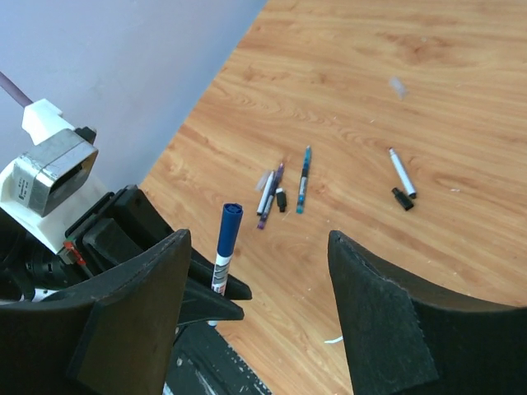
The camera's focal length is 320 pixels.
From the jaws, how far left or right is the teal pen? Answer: right: 7.2 cm
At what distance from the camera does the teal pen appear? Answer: 51.0 cm
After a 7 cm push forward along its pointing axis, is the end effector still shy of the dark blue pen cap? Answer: no
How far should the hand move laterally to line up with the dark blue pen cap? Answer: left: 1.0 cm
